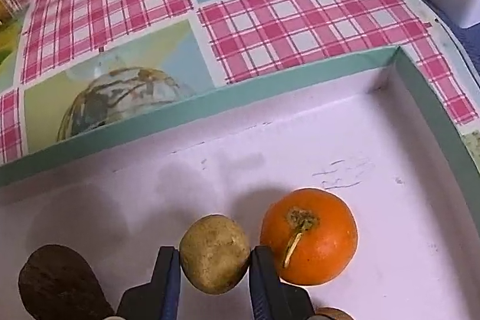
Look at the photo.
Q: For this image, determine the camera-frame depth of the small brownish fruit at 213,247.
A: It's 113 millimetres away.
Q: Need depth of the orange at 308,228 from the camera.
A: 118 millimetres.
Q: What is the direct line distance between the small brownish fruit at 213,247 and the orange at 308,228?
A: 33 millimetres
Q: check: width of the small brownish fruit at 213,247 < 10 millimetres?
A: no
